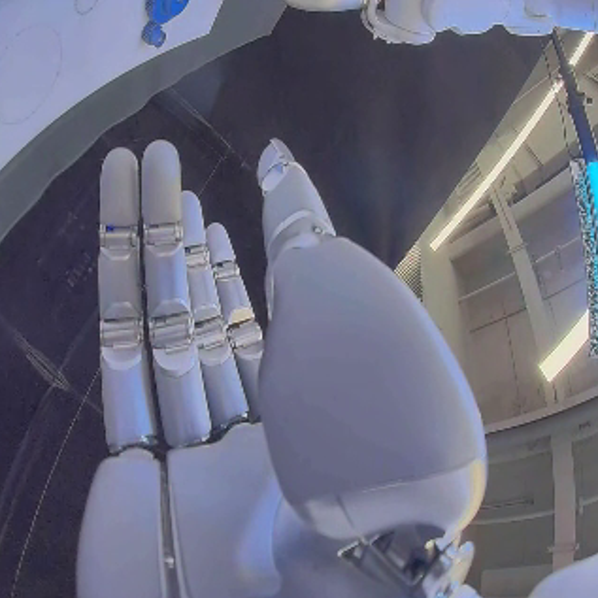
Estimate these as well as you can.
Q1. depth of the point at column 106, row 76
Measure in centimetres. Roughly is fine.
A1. Close to 17 centimetres.

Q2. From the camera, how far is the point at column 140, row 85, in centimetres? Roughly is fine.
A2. Depth: 25 centimetres.

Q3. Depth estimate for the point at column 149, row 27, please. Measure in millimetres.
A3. About 174 millimetres.

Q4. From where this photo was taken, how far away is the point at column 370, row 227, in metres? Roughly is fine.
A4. The depth is 1.15 metres.

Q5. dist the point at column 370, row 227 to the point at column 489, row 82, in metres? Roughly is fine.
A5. That's roughly 0.80 metres.

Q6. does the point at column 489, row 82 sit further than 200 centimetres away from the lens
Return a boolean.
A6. False

